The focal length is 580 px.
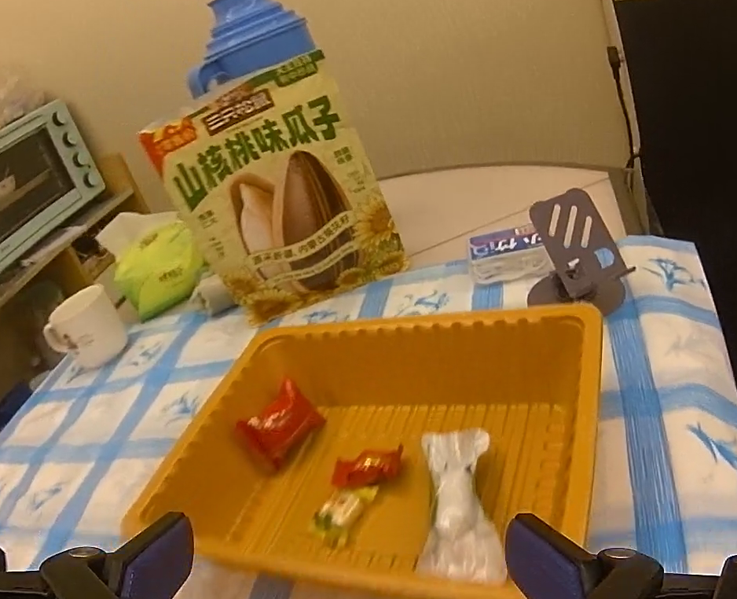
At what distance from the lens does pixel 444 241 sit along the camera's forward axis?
666 mm

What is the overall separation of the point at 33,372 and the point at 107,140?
0.66m

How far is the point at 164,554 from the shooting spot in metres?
0.10

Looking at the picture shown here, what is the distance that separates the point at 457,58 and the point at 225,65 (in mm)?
650

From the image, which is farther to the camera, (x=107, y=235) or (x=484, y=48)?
(x=484, y=48)

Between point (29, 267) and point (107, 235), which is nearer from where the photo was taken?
point (107, 235)

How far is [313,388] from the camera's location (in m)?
0.47

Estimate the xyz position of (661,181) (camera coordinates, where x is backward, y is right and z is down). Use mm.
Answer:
(-830, 455, -196)

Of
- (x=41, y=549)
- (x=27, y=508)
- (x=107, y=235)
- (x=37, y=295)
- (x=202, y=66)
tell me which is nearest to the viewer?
(x=41, y=549)

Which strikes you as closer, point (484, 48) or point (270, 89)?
point (270, 89)

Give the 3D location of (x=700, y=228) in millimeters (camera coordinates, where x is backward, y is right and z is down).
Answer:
(-844, 536, -131)

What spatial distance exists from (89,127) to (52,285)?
17.34 inches

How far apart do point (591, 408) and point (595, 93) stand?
3.210 feet

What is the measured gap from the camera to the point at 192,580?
0.35 metres

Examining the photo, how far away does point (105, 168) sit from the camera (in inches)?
57.33

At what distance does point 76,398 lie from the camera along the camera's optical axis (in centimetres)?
65.0

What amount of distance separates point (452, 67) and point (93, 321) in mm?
842

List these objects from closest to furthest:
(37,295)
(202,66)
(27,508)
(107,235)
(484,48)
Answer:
(27,508), (202,66), (107,235), (484,48), (37,295)

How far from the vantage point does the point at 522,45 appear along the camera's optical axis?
3.500ft

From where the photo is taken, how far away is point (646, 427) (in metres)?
0.35

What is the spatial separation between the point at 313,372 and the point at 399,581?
0.24 m

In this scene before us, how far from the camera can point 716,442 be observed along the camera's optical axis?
1.046ft

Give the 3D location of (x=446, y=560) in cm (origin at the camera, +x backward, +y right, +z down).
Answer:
(-28.7, 4.2, 13.6)
